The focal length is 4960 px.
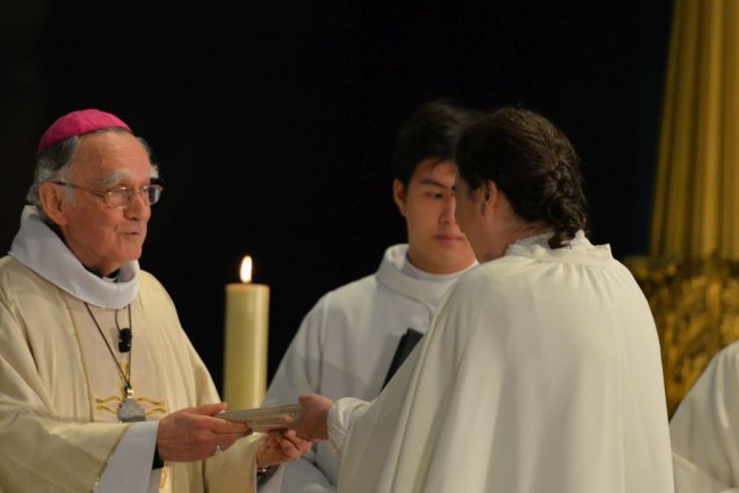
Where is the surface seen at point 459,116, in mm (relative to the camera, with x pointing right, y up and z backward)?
(243, 351, -13412)

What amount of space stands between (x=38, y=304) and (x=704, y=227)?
4.89m

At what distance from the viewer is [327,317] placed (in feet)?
44.8

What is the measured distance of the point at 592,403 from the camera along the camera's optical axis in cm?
1037

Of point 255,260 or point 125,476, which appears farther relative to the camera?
point 255,260

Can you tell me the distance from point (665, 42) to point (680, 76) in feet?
9.06

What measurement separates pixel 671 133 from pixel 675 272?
0.62m

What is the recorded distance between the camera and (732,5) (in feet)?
54.4

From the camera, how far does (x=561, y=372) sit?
34.1 ft

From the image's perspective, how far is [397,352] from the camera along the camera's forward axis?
12.5 m

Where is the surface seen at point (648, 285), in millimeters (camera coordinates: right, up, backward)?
(913, -127, -16230)

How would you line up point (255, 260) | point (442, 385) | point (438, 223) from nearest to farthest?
point (442, 385)
point (438, 223)
point (255, 260)

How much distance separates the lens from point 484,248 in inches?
425

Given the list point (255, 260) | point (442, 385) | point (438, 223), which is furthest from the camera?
point (255, 260)

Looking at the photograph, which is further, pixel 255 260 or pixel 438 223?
pixel 255 260

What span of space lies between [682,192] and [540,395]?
20.1 feet

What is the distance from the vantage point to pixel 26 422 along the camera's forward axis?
1126cm

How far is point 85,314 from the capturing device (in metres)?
12.0

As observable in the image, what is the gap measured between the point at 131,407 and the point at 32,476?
0.64m

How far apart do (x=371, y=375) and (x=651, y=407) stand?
2933mm

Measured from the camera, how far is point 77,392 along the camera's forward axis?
11.8 metres

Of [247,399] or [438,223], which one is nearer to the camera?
[247,399]

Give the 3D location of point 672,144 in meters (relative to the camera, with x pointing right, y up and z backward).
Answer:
(1.01, 0.34, -16.56)
